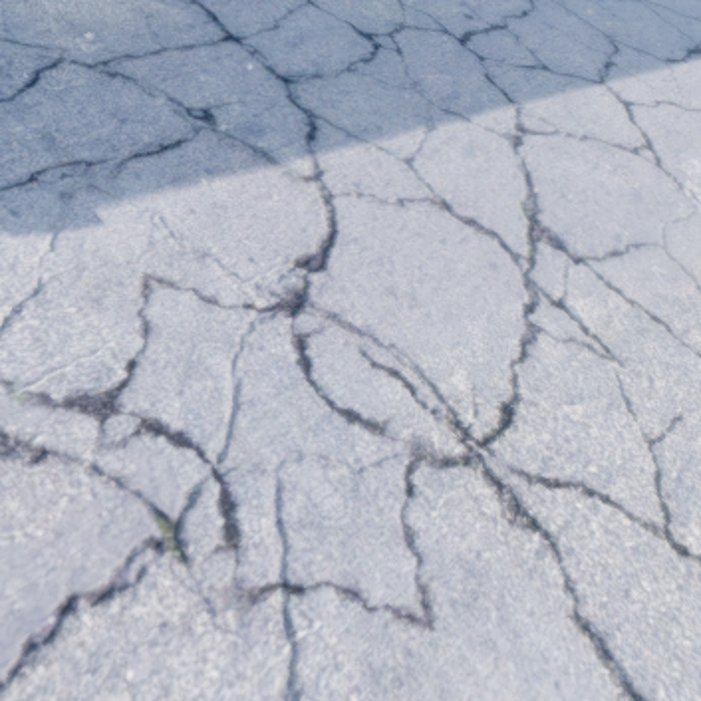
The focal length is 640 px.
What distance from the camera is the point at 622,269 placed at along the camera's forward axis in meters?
2.10

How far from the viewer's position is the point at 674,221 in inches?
91.4

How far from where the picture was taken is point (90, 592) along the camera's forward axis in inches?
51.5

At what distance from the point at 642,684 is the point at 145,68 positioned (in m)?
2.29

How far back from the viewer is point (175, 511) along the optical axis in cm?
141

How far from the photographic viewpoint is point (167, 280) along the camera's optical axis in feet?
5.64

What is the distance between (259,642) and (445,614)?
1.20 feet

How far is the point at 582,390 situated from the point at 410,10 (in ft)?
7.02

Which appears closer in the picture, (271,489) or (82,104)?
(271,489)

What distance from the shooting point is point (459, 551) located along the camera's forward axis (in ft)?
4.80

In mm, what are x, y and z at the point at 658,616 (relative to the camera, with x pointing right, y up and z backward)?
(687, -575, -1458)

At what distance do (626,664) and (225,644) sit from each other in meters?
0.81

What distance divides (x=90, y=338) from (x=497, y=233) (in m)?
1.25

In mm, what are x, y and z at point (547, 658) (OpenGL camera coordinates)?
(406, -605, -1374)

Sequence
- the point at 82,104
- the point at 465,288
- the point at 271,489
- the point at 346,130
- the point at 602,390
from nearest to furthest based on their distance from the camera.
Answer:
the point at 271,489, the point at 602,390, the point at 465,288, the point at 82,104, the point at 346,130

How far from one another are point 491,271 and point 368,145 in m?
0.66

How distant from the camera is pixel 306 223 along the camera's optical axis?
1.93 metres

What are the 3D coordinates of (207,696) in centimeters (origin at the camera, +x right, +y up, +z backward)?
(-23, -57, -125)

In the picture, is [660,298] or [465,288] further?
[660,298]

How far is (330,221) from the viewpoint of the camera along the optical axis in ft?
6.42

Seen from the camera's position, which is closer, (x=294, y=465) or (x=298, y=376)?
(x=294, y=465)

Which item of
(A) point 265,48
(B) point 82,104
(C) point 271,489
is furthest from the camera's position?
(A) point 265,48

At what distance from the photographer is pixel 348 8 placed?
2771mm
